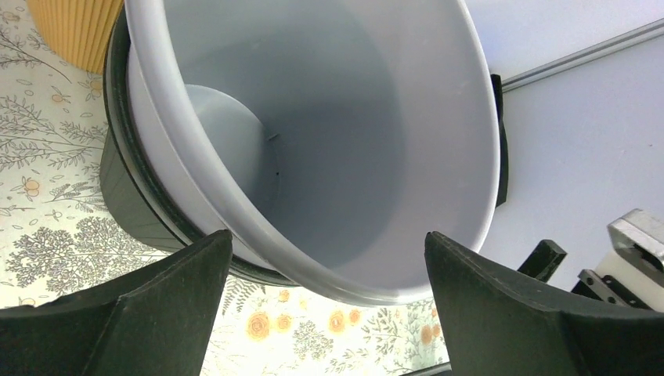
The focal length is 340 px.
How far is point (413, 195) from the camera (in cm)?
27.8
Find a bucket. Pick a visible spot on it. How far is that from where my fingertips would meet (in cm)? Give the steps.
Where the fingertips would meet: pixel (328, 234), depth ~ 14.9 cm
Bucket: pixel (314, 106), depth ~ 36.3 cm
Ahead = object depth - fingertip depth = 36.3 - 14.9 = 21.4 cm
Right of the fingertips ~ -1.9 cm
Down from the fingertips ~ -11.1 cm
Distance = sqrt(ahead**2 + right**2 + down**2) = sqrt(21.4**2 + (-1.9)**2 + (-11.1)**2) = 24.2 cm
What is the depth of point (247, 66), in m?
0.350
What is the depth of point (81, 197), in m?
0.362
